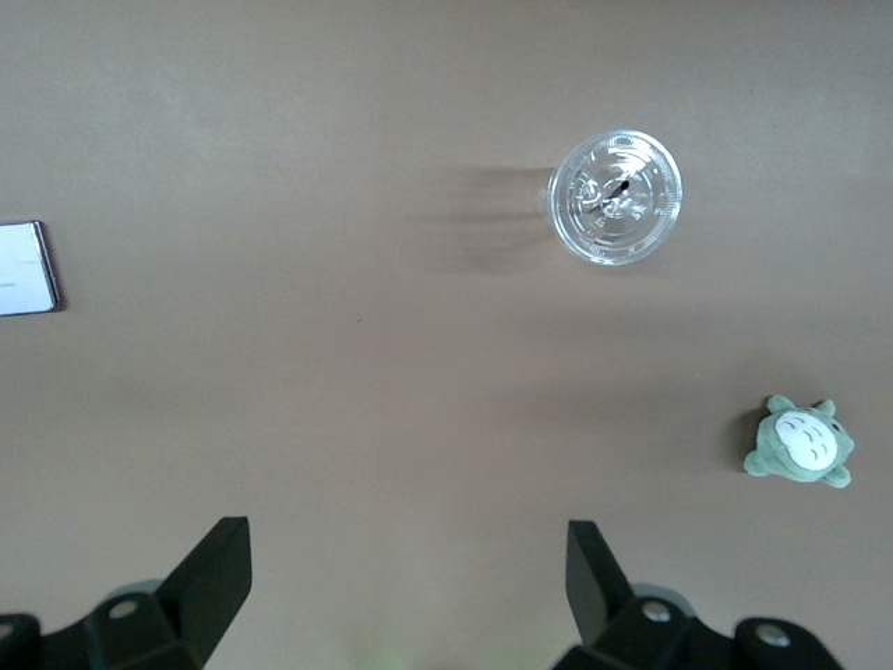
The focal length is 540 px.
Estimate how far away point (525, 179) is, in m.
0.529
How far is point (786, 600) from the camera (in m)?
0.670
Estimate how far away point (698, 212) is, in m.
0.545
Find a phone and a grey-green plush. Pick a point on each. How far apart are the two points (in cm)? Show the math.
Phone: pixel (28, 270), depth ≈ 51.0 cm
Grey-green plush: pixel (798, 441), depth ≈ 54.7 cm
Gap in the image plane ≈ 77.8 cm
Depth gap = 54.7 − 51.0 = 3.7 cm
Distance = √(gap in the image plane² + depth gap²) = √(77.8² + 3.7²) = 77.9 cm
